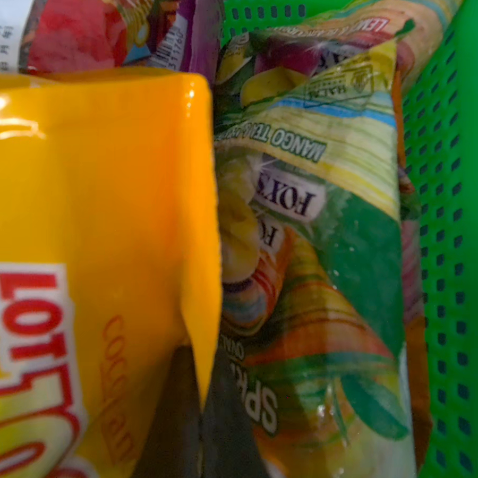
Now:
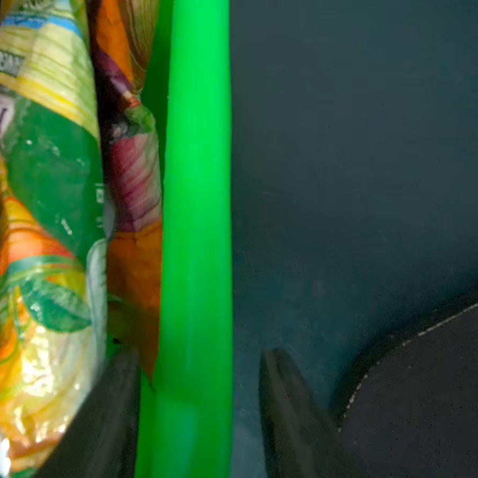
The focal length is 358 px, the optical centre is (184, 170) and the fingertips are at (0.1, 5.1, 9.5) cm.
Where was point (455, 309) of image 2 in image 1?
out of view
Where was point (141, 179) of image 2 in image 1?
[409, 269]
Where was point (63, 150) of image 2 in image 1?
[382, 246]
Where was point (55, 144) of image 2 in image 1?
[375, 240]
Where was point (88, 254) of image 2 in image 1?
[400, 356]
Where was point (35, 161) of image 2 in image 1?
[354, 254]
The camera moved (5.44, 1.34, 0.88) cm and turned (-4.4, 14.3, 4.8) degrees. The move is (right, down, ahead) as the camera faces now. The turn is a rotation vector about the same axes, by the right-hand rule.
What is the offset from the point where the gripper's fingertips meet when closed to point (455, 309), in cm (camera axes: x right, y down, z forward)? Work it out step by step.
Same point in image 1: out of view, so can't triangulate
Estimated depth ≈ 16.3 cm
Right of the camera ≈ 12.3 cm
Down from the camera ≈ 5.9 cm
Offset = (right, down, depth) - fingertips = (12.3, 5.9, 16.3) - (0.1, 5.1, 9.5) = (12.2, 0.8, 6.8) cm
Between the fingers? no
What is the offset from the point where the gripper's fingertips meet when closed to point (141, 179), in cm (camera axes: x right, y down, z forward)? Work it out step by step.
Same point in image 1: (409, 269)
Lens distortion: small
With the camera's turn undone = (409, 269) rotated by (4.4, -14.3, -4.8) degrees = (302, 217)
Disparity in x = 302 - 141 = 161 px
Pixels from centre = 302 - 184 = 118 px
Depth = (focal length · move right - pixels from centre · move ahead) / disparity = (358 · 5.44 - 118 · 0.88) / 161 = (1947.52 - 103.84) / 161 = 1843.68 / 161 = 11.5 cm
Right of the camera = (x - centre x) · depth / focal length = (141 - 184) · 11.5 / 358 = -1.4 cm
Down from the camera = (y - centre y) · depth / focal length = (179 - 170) · 11.5 / 358 = 0.3 cm
Offset = (right, down, depth) - fingertips = (-1.4, 0.3, 11.5) - (0.1, 5.1, 9.5) = (-1.5, -4.8, 2.0) cm
Between the fingers? no
